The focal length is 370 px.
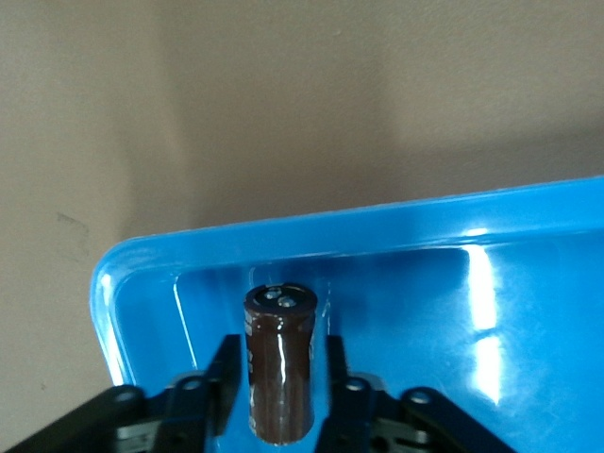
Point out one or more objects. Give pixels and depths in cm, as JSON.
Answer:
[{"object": "dark brown electrolytic capacitor", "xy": [278, 368], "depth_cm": 13.8}]

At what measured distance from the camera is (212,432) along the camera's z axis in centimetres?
10.7

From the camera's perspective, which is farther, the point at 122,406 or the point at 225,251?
the point at 225,251

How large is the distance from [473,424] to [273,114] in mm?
124

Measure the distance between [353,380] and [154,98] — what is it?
139 millimetres

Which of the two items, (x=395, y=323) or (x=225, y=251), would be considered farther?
(x=395, y=323)

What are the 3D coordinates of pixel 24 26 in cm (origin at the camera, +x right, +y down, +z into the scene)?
(-12.7, -9.2, 16.4)

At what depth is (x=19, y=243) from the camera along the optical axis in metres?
0.20

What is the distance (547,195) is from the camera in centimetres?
9.7

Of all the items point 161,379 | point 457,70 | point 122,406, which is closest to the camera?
point 122,406

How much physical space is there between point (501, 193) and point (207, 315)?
13.8 cm

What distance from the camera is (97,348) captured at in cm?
20.7

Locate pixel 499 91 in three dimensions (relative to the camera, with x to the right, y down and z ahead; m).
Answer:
(0.067, -0.048, 0.124)

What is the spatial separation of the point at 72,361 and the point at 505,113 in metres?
0.26

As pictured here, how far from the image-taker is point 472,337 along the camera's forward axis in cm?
14.5

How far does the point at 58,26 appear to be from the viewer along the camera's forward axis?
0.16 meters

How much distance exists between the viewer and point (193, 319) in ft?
0.59

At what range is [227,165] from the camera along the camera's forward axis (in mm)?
157
